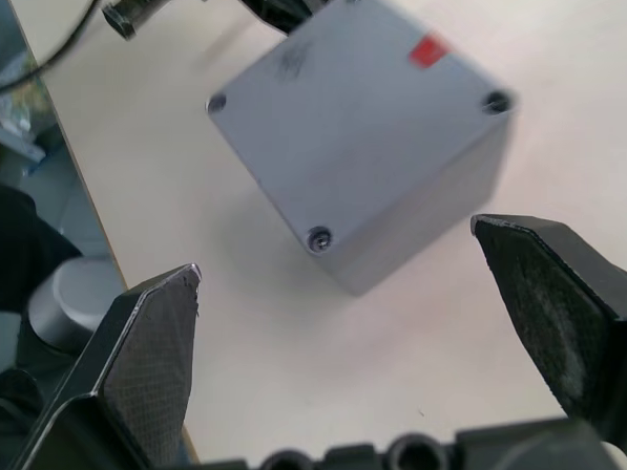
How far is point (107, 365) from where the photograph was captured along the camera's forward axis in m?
0.06

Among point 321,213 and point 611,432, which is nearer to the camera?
point 611,432

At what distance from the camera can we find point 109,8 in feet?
0.58

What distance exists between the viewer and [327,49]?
147 mm

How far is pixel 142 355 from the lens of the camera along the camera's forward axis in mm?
71

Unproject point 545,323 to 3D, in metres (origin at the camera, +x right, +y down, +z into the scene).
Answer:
(0.043, 0.017, 0.076)

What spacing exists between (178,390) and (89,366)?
2.4 cm

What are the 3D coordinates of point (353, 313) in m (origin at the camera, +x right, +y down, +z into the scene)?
(0.016, 0.032, 0.167)

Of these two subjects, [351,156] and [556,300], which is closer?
[556,300]

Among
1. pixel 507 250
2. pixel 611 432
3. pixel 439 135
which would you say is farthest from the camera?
pixel 439 135

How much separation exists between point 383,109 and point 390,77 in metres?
0.01

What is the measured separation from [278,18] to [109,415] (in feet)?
0.57

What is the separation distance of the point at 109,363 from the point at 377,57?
12.4 cm

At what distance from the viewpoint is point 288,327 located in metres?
0.17

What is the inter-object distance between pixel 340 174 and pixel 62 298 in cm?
33.4

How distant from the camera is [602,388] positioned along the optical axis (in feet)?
0.21

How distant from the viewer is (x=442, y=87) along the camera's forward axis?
0.13 meters

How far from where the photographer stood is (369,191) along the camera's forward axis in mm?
122

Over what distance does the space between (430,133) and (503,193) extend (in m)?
0.06

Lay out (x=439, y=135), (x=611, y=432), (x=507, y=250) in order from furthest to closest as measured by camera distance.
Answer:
(x=439, y=135) > (x=507, y=250) > (x=611, y=432)

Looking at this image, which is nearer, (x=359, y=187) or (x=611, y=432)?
(x=611, y=432)

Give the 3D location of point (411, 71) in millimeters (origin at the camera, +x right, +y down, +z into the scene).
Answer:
(32, -53, 133)

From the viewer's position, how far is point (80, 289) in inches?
14.65
